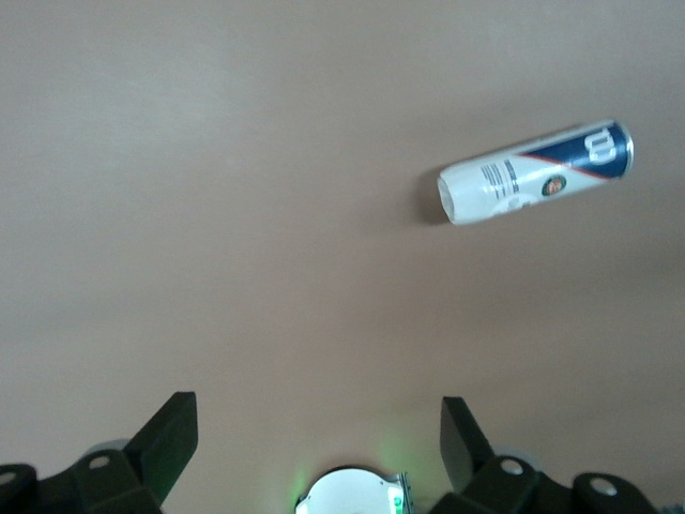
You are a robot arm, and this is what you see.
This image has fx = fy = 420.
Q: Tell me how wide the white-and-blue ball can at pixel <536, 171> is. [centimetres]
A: 7.3 centimetres.
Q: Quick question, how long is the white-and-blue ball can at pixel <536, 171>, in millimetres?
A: 222 millimetres.
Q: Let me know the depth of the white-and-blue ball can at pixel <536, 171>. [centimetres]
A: 47.5 centimetres.
